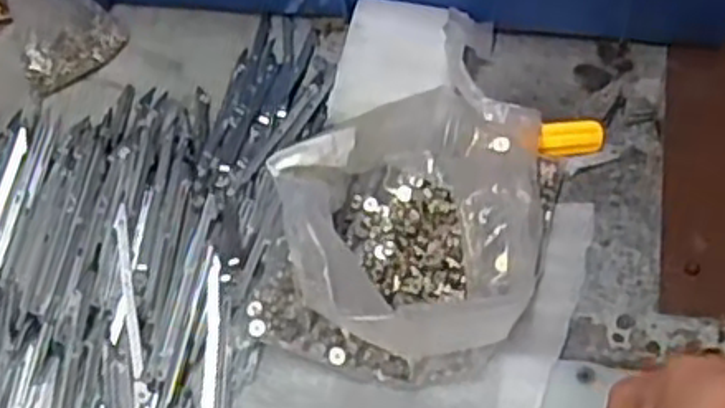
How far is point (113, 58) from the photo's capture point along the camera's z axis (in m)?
0.520

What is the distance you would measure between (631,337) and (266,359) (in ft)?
0.518

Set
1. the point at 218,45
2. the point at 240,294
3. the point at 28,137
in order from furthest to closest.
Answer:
the point at 218,45 > the point at 28,137 > the point at 240,294

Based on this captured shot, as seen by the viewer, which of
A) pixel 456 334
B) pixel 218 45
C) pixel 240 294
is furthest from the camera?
pixel 218 45

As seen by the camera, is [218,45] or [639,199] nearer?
[639,199]

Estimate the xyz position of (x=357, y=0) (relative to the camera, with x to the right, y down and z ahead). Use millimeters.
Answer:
(-2, -107, 489)

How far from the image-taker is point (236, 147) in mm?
455

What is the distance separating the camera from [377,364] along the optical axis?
39.1 centimetres

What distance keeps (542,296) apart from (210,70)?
223mm

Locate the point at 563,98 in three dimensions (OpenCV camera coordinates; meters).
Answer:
(0.103, -0.054, 0.466)

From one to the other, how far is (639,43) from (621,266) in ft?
0.434

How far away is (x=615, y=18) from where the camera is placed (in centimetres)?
45.9

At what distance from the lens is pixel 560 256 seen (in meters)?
0.416

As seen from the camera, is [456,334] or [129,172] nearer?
[456,334]

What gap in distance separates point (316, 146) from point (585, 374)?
5.73 inches

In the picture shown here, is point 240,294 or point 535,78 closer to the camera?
point 240,294

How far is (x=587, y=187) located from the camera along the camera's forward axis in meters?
0.434

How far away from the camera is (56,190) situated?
16.95 inches

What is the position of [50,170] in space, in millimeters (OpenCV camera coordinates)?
(-147, -16, 444)

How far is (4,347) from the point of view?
1.267 ft

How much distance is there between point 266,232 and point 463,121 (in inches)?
4.02

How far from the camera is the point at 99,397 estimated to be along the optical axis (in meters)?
0.387

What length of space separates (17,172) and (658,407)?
0.331 m
